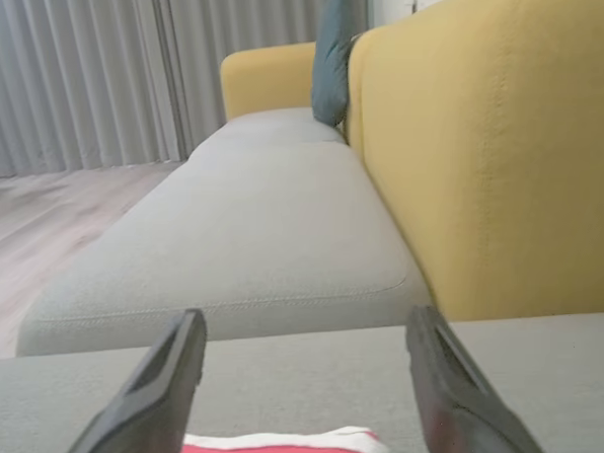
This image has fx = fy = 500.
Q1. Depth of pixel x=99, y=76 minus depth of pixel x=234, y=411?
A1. Pixel x=99, y=76 sits 3.31 m further back.

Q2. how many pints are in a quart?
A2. there are two pints in a quart.

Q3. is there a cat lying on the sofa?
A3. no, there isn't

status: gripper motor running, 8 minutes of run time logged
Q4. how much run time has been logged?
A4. 8 minutes

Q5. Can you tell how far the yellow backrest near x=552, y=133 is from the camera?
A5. I'd say 0.49 m.

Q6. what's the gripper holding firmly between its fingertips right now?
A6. nothing

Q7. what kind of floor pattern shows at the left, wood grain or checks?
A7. woodgrain

